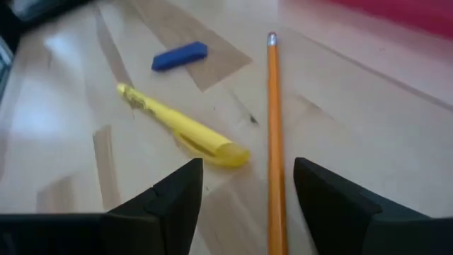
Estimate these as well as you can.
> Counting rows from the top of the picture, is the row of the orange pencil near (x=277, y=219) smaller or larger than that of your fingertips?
larger
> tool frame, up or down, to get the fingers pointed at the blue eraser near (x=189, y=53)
up
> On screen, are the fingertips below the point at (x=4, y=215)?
no
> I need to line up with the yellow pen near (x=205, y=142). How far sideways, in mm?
left by 23
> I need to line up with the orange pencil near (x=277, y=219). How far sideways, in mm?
right by 11
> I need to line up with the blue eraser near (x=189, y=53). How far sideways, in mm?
left by 44
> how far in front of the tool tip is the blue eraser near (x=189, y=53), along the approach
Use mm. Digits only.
109
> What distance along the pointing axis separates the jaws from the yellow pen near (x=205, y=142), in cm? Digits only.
2.3
